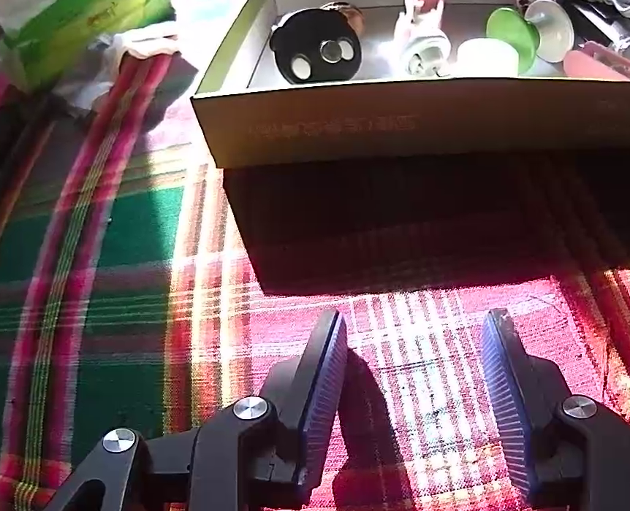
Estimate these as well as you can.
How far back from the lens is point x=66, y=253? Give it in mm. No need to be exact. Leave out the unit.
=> 174
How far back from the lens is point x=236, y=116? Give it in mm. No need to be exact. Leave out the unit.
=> 154
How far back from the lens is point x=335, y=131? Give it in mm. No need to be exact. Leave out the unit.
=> 157
